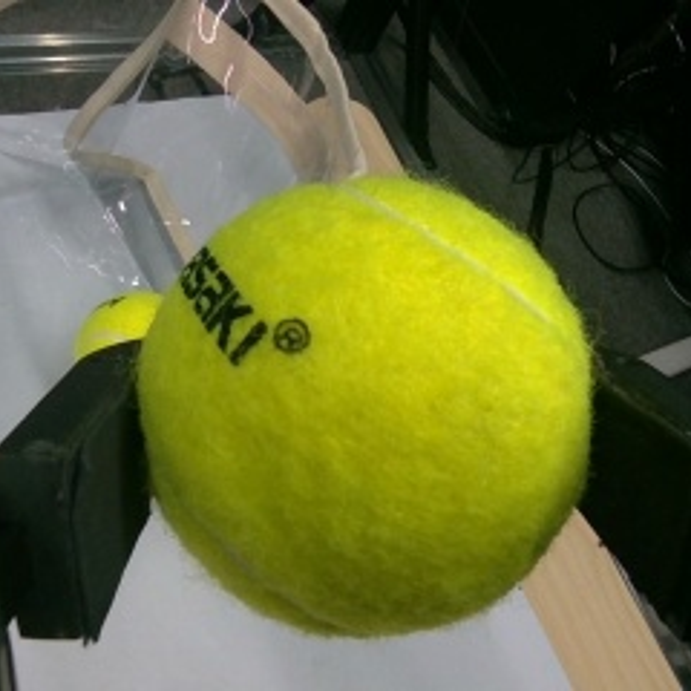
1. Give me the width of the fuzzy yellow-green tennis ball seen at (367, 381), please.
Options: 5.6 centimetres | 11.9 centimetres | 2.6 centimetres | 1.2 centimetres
5.6 centimetres
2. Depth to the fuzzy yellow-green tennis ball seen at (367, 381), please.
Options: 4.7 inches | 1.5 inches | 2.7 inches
2.7 inches
